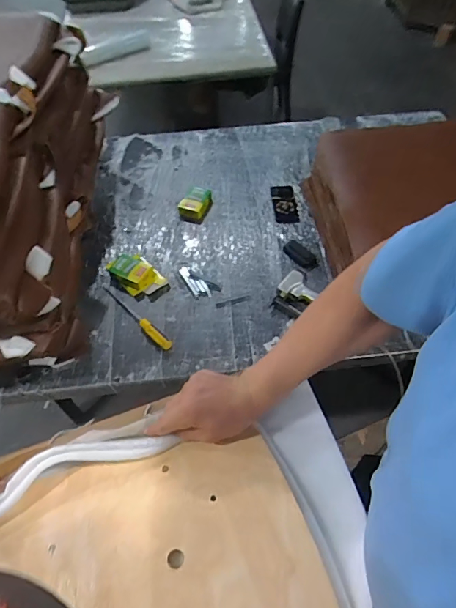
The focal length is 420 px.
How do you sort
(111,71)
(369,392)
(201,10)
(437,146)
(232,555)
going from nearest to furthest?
(232,555)
(437,146)
(369,392)
(111,71)
(201,10)

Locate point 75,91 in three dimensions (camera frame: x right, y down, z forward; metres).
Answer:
(-0.417, -0.583, 1.141)

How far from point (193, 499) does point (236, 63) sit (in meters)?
2.254

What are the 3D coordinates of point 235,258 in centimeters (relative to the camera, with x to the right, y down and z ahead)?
(2.3, -13.6, 125.6)

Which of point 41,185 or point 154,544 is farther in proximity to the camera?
point 41,185

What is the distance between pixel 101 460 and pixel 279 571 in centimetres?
24.8

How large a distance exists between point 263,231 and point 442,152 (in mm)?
611

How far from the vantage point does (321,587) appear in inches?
17.63

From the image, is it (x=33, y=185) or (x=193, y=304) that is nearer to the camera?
(x=33, y=185)

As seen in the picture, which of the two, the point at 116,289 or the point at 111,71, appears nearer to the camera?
the point at 116,289

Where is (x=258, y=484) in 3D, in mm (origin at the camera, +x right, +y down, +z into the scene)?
(38, 223, 515)

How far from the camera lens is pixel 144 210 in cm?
139.3

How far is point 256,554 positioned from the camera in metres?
0.470

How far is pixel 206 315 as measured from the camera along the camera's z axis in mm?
1140

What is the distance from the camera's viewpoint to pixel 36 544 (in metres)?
0.480

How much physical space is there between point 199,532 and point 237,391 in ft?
0.546

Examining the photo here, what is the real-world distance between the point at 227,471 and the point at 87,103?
1186mm

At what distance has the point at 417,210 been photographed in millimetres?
1277

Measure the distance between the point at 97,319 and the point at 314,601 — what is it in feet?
2.860

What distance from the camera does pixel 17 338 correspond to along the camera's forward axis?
2.854 ft

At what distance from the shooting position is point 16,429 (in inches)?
65.51

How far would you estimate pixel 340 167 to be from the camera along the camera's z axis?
124.3 centimetres

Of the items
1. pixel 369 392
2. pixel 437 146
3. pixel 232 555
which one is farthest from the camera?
pixel 369 392
